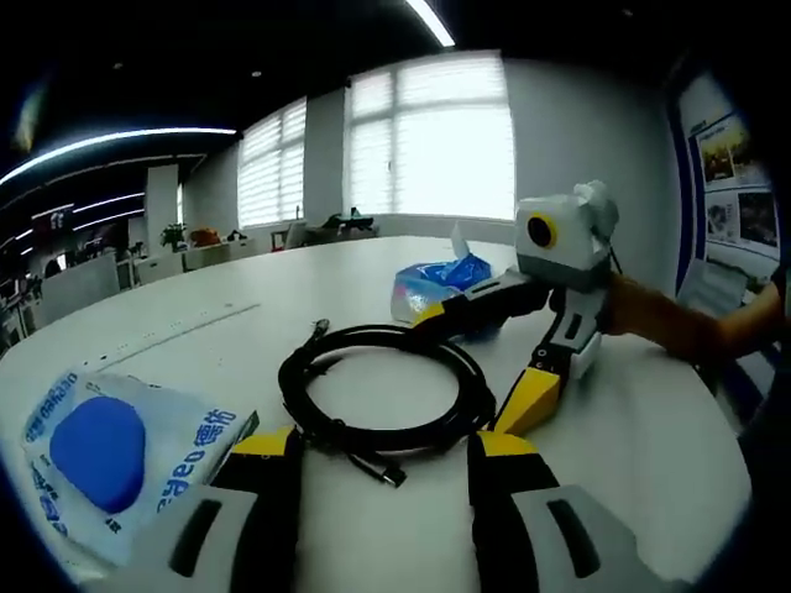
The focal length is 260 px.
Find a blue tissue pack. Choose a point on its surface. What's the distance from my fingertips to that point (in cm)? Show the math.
Where the fingertips would meet: at (386, 413), depth ≈ 12.4 cm
Blue tissue pack: at (433, 287), depth ≈ 26.4 cm
Ahead = object depth − fingertip depth = 26.4 − 12.4 = 14.0 cm
Right of the fingertips ≈ 4.5 cm
Down from the fingertips ≈ -7.6 cm
Distance = √(ahead² + right² + down²) = √(14.0² + 4.5² + (-7.6)²) = 16.6 cm
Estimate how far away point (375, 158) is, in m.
2.459
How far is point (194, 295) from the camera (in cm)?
39.7
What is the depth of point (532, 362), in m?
0.143
